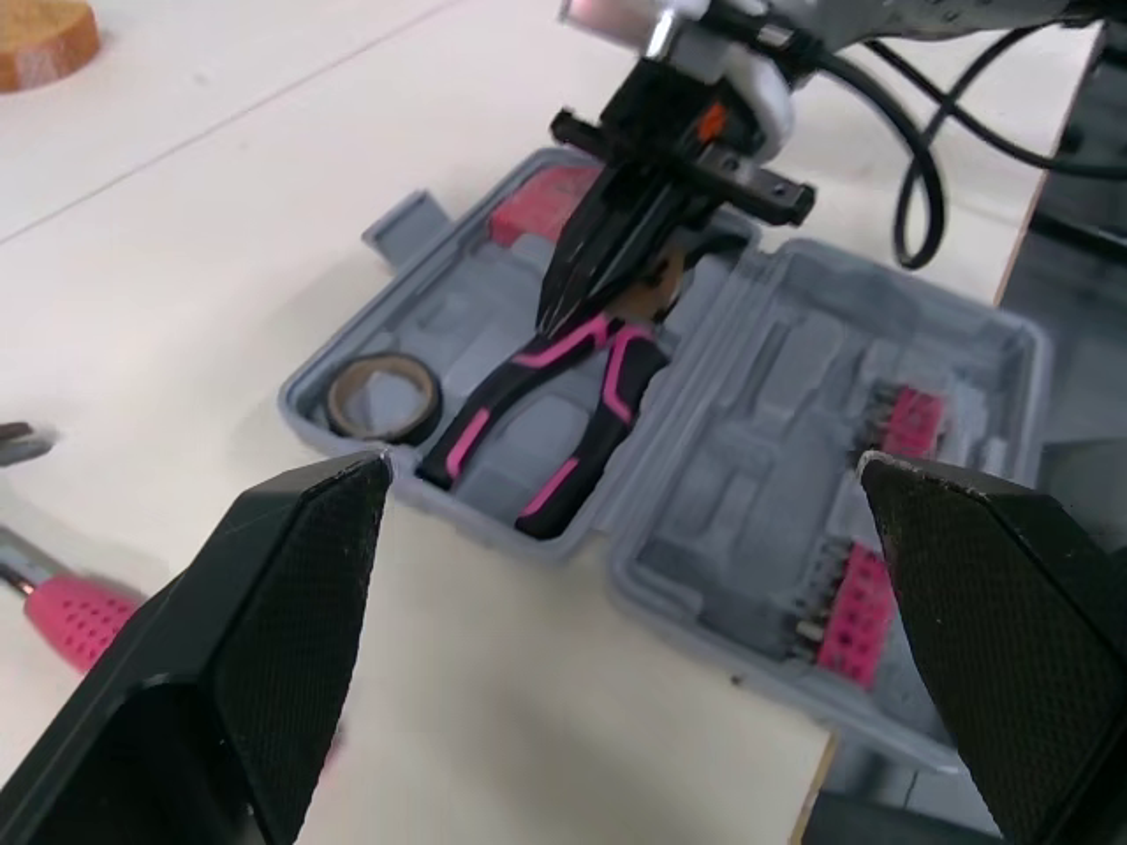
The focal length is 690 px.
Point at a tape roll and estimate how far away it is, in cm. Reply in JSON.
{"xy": [354, 379], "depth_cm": 25.9}
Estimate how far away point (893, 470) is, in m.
0.10
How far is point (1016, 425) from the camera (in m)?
0.26
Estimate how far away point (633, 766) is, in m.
0.19
